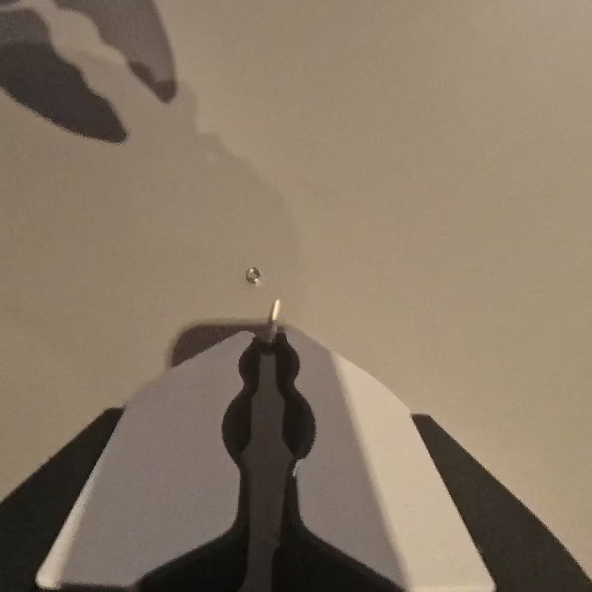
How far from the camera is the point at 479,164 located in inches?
7.42

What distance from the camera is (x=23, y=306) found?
17.6 centimetres

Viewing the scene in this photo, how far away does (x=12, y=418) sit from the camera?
0.161 meters

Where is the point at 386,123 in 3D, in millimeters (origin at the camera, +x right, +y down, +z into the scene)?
(34, -64, 197)

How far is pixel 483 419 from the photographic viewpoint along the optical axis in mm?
155

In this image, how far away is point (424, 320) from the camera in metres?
0.168

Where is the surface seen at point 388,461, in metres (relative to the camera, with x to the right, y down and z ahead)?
(0.017, 0.030, 0.081)

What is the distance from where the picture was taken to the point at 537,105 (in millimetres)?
196

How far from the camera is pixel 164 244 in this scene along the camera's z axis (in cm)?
18.3

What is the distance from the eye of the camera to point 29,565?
57 millimetres

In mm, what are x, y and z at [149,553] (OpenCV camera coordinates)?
(-21, 37, 60)

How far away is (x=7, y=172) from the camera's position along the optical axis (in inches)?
7.81
